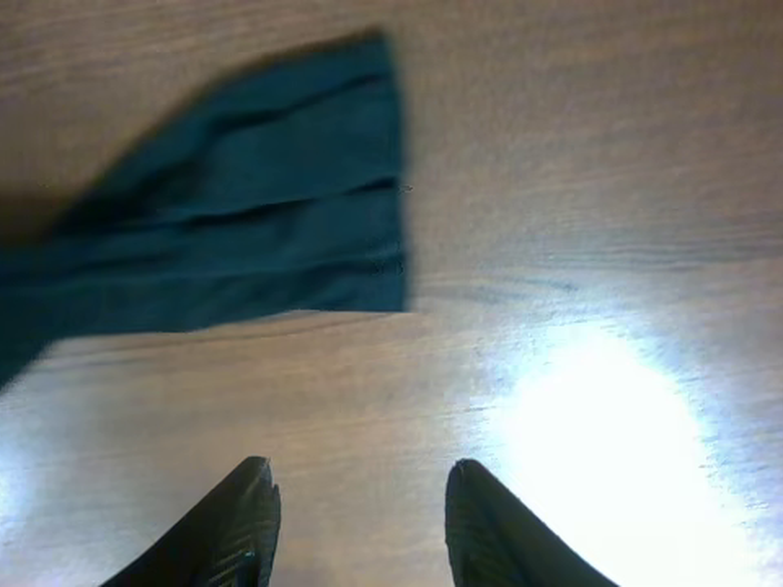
Right now, the black garment at column 237, row 227 is 0.244 m from the gripper tips.
